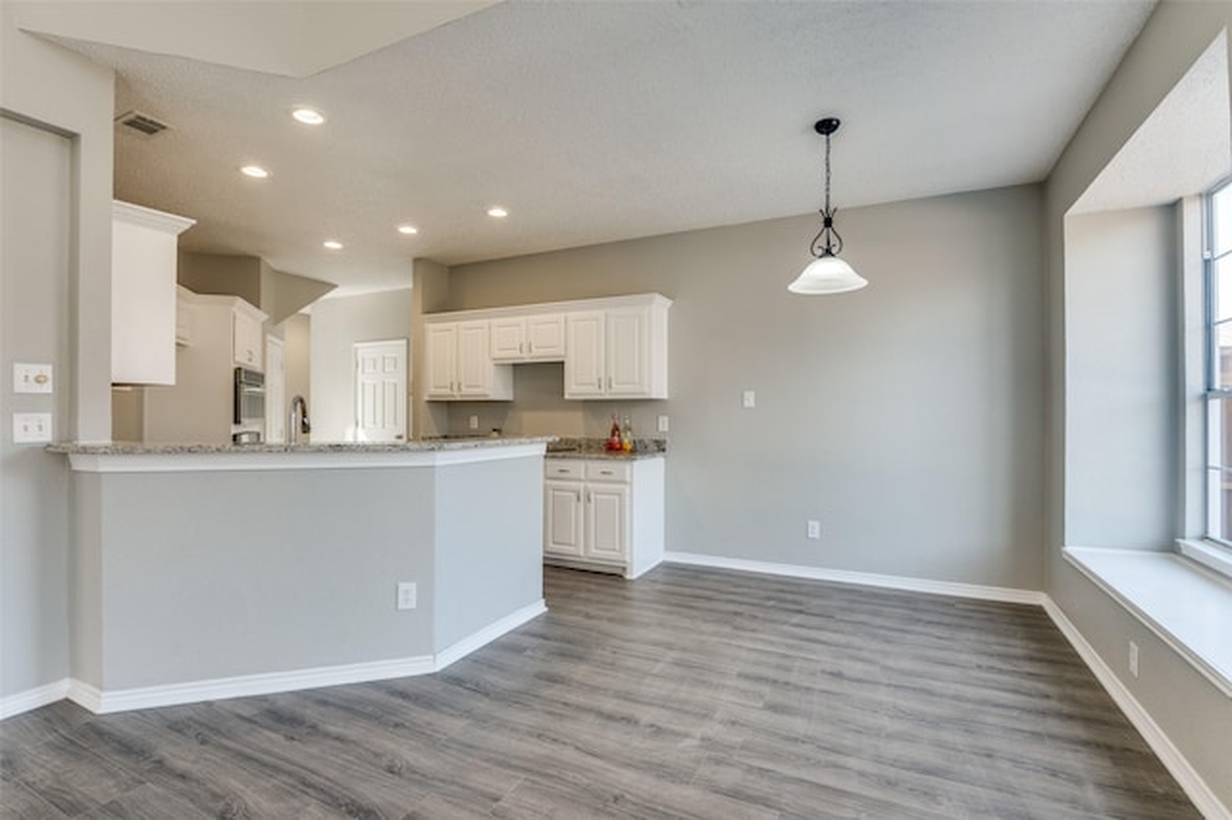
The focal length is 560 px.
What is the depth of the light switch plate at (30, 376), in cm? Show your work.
Edge pixels: (12, 378), (53, 378)
Actual span ≈ 16.3 cm
Span in the image = 53 - 12 = 41 px
Distance from the camera = focal length × actual span / span in the image = 560 × 16.3 / 41 = 222.6 cm
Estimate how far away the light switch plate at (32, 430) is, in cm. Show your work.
Edge pixels: (12, 428), (52, 428)
Actual span ≈ 16.3 cm
Span in the image = 52 - 12 = 40 px
Distance from the camera = focal length × actual span / span in the image = 560 × 16.3 / 40 = 228.2 cm
